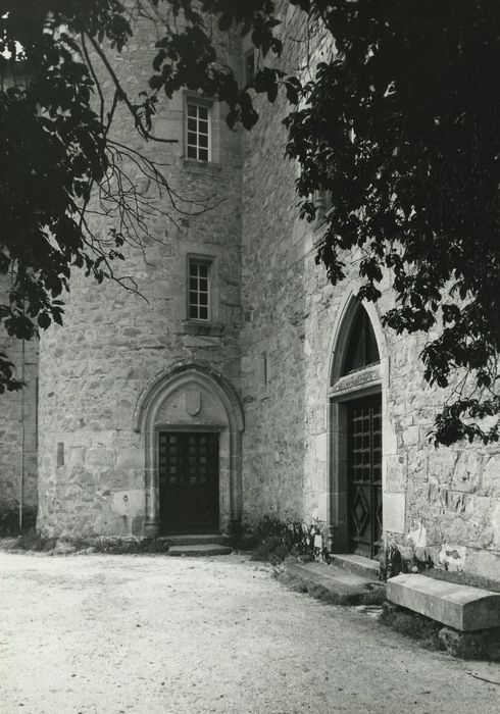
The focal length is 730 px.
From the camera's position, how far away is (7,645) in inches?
201

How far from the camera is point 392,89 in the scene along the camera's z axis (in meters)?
3.03

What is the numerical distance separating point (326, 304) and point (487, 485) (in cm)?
383

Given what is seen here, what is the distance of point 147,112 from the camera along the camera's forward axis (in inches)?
133

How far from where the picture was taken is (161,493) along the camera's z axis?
11016 millimetres

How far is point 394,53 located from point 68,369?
9116 mm

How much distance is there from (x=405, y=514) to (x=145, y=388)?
210 inches

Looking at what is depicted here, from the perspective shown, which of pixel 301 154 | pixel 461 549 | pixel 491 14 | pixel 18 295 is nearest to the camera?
pixel 491 14

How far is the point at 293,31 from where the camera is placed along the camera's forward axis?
1020cm

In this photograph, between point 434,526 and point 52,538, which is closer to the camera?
point 434,526

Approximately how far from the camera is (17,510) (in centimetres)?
1364

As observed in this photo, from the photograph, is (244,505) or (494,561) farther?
(244,505)

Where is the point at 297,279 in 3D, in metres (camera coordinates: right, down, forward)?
(0.64, -1.03, 9.77)

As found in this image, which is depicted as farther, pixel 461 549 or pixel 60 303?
pixel 461 549

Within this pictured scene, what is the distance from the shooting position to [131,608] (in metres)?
6.37

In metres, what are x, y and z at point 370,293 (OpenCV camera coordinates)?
(0.63, -0.33, 3.82)

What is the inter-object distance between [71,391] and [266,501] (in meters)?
3.39

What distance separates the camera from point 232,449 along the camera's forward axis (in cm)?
1133

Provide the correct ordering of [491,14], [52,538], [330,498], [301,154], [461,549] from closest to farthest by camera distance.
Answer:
1. [491,14]
2. [301,154]
3. [461,549]
4. [330,498]
5. [52,538]

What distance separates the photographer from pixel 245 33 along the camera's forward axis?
9.49ft

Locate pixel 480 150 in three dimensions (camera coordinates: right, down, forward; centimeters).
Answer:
(98, -88, 312)

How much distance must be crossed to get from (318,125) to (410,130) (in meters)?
0.46

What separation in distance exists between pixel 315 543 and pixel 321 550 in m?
0.19
